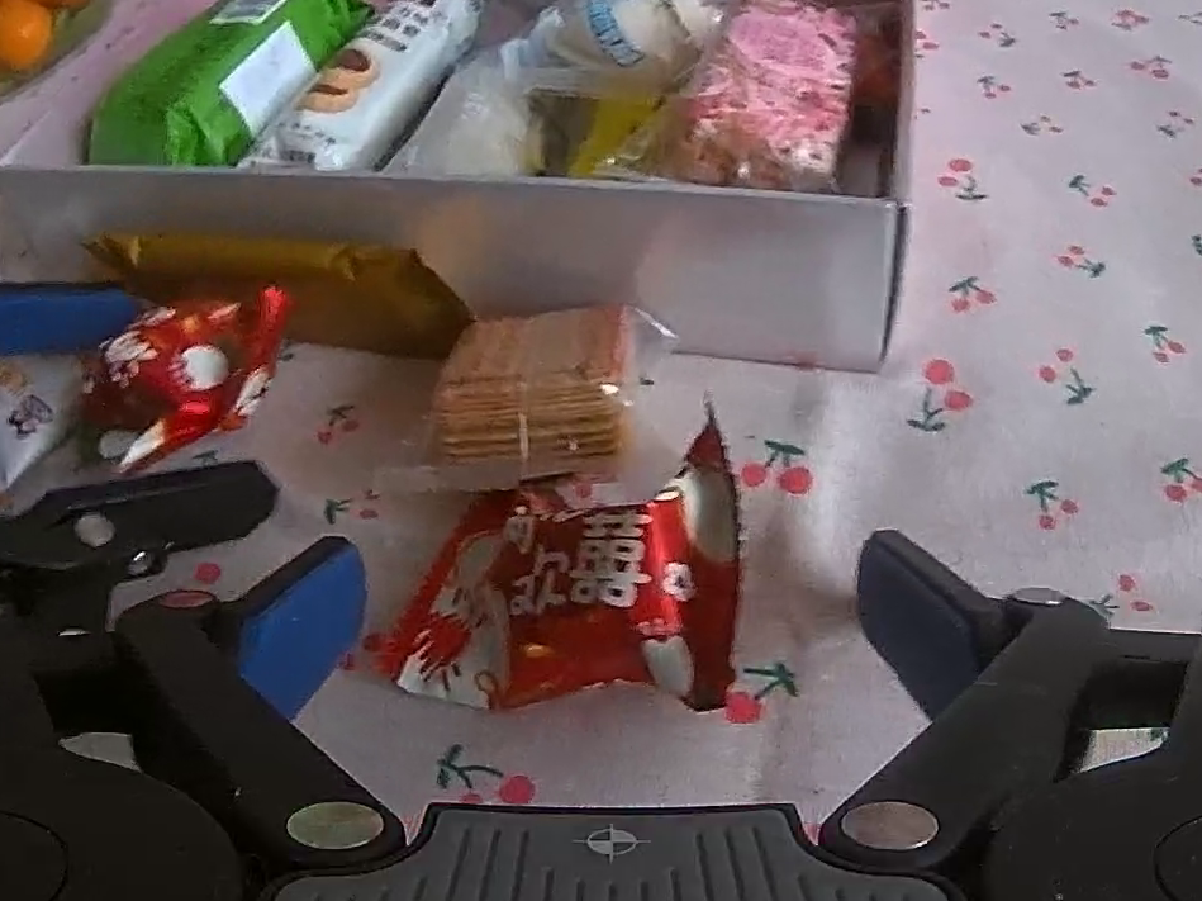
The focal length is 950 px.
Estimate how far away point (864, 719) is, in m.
0.14
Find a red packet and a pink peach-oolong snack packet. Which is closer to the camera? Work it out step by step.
Red packet: pixel (546, 592), depth: about 14.0 cm
Pink peach-oolong snack packet: pixel (764, 110), depth: about 19.6 cm
Compare the depths: 14.0 < 19.6
Closer to the camera: red packet
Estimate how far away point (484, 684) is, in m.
0.15
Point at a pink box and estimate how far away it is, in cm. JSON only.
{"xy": [750, 276], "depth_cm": 18.8}
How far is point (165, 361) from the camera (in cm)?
17.8
